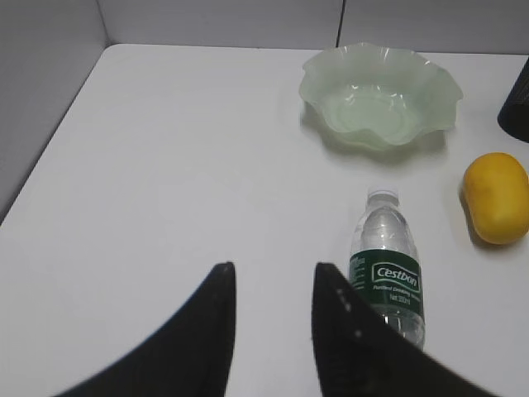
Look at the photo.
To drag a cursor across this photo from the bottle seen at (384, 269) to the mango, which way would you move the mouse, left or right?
right
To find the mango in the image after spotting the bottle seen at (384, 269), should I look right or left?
right
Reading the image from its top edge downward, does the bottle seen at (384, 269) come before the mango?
no
